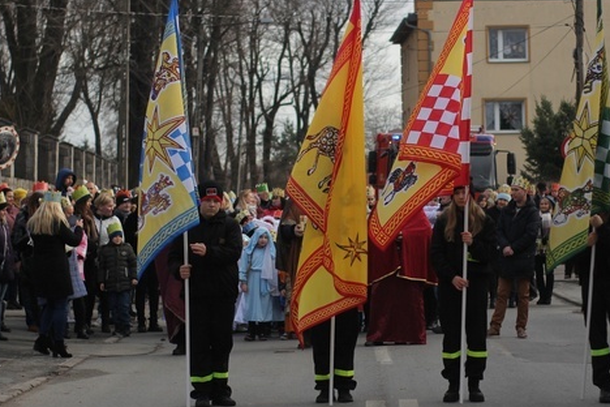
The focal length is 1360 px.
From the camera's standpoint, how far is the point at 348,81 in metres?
11.7

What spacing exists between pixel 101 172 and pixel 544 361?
31428 millimetres

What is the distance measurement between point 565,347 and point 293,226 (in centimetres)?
368

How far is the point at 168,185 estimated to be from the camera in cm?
1191

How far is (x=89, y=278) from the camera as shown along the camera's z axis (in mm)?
18816

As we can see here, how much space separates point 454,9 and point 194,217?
48662mm

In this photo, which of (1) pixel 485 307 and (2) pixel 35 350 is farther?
(2) pixel 35 350

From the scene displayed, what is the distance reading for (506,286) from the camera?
17952mm

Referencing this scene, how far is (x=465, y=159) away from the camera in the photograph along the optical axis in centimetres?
1176

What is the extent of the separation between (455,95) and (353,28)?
1.07 meters

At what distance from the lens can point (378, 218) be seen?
39.7 ft

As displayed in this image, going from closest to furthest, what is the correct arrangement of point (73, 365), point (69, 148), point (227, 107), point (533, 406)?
point (533, 406) < point (73, 365) < point (69, 148) < point (227, 107)

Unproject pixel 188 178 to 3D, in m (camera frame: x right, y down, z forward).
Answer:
(-1.02, -0.22, 11.92)

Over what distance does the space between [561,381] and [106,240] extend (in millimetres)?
7780

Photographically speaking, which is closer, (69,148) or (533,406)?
(533,406)

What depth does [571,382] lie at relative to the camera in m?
12.9

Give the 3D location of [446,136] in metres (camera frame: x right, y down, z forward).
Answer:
(1.22, -0.58, 11.72)

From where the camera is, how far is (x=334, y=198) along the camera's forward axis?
11.6m

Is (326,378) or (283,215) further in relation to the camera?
(283,215)

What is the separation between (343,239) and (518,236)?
7004 mm

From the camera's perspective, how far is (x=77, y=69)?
142 ft

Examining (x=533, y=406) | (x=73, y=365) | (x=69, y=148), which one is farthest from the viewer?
(x=69, y=148)

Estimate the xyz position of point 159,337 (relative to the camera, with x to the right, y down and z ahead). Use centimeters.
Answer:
(-204, 188, 1922)
